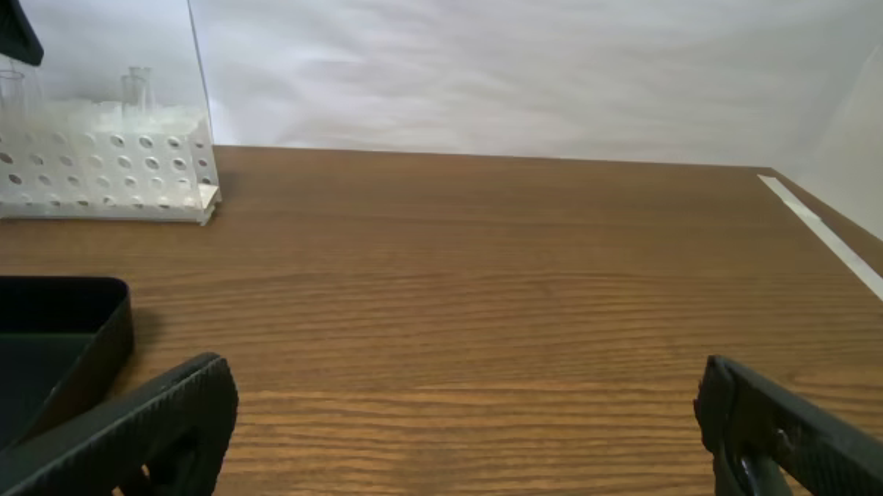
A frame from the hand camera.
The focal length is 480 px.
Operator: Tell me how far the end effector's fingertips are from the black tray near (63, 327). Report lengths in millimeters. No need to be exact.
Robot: About 345 mm.
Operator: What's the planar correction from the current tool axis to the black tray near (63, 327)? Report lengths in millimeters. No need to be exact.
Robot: 270 mm left, 130 mm down.
